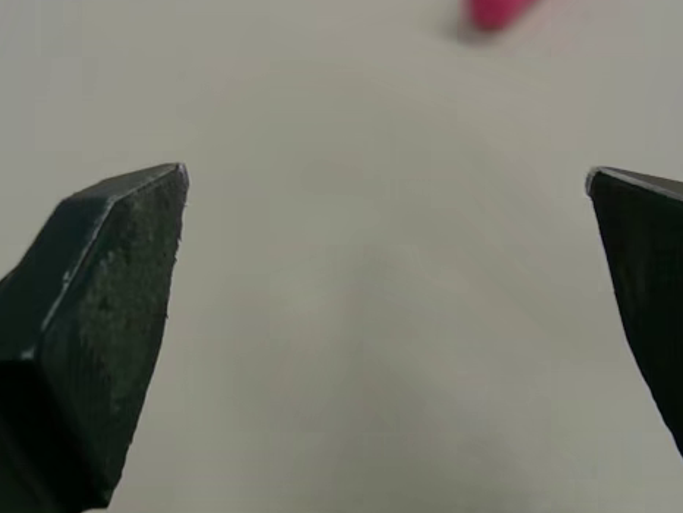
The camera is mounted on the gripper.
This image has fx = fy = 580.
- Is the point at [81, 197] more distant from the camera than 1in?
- yes
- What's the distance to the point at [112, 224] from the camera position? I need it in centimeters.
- The point at [112, 224] sits about 6.9cm away.
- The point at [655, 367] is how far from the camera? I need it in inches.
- About 3.0in from the camera.
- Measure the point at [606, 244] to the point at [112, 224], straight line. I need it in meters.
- roughly 0.075m
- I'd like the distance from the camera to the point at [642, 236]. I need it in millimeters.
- Close to 79mm.
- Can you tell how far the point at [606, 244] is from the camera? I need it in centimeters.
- The camera is 9.3cm from the point at [606, 244].
